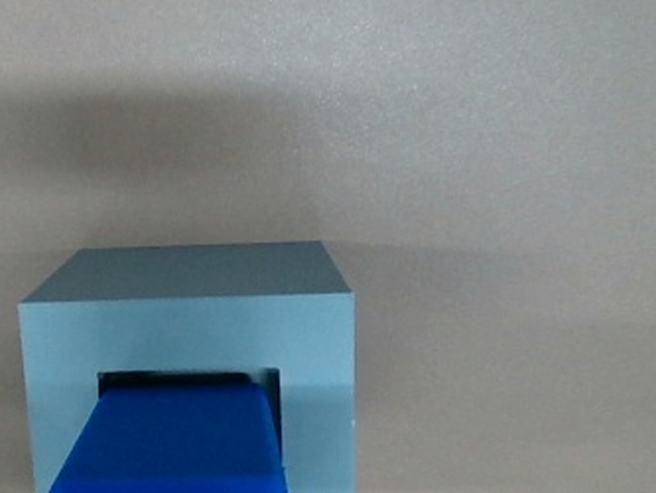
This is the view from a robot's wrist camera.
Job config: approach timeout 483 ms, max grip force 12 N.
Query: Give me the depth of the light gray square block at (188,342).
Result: 201mm.
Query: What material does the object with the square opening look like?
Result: It looks like smooth, matte plastic, though it could be painted.
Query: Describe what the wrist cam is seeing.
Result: A pale blue-grey block with a rectangular opening sits on a plain greyish surface, with a bright blue piece at the opening extending toward the bottom edge.
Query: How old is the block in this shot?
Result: Can't tell its age from a photo.
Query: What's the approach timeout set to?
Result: The approach timeout is 483 ms.
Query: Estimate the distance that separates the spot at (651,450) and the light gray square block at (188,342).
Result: Close to 199mm.
